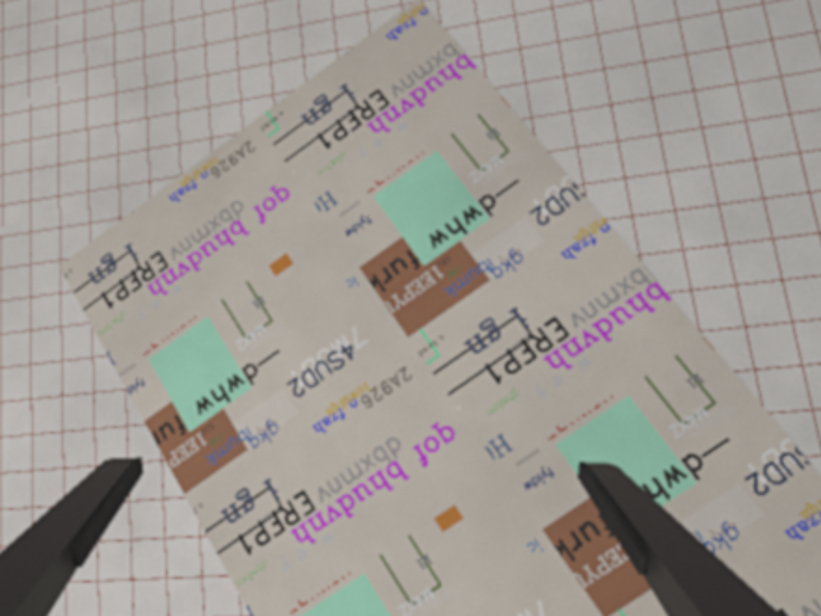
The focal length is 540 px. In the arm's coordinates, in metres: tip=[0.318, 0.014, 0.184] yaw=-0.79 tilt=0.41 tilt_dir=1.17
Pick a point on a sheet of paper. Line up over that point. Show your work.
Sheet of paper: pixel (438, 428)
Going straight down, the gripper lands at: (401, 411)
Offset right in the image ≈ 0.015 m
Offset up in the image ≈ -0.006 m
Image right, in the arm's axes = (cos(yaw), sin(yaw)) = (cos(-0.79), sin(-0.79)) = (0.704, -0.710)
Image up, in the arm's axes = (-sin(yaw), cos(yaw)) = (0.710, 0.704)
Move = offset right × image right + offset up × image up = 0.015 × (0.704, -0.710) + (-0.006) × (0.710, 0.704) = (0.006, -0.015) m
New position = tip + move = (0.318, 0.014) + (0.006, -0.015) = (0.324, -0.001) m
Length of the move = √(0.006² + (-0.015)²) = 0.016 m
Lined up already (within 0.02 m)? 0.016 < 0.02, so yes
